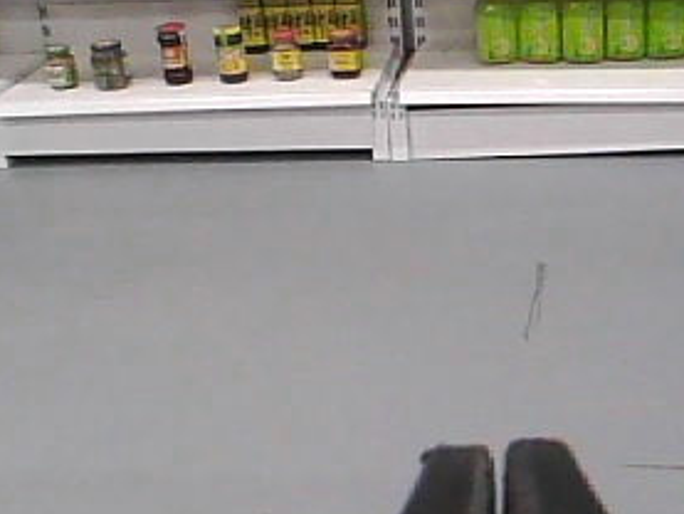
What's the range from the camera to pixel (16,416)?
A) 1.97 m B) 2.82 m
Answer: A)
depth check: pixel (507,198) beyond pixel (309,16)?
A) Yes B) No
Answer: B)
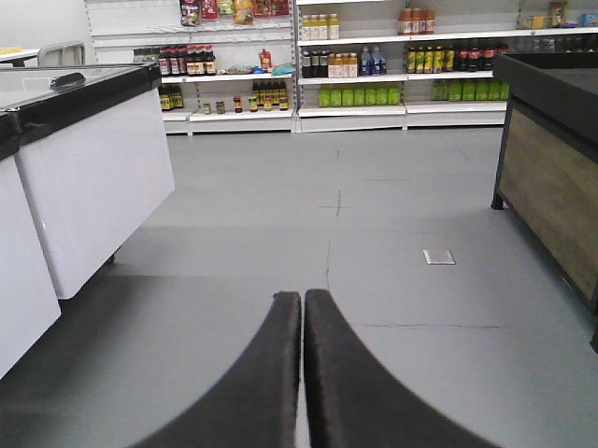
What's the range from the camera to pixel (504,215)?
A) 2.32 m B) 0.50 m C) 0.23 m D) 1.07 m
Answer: A)
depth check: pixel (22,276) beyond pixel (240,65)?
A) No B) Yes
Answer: A)
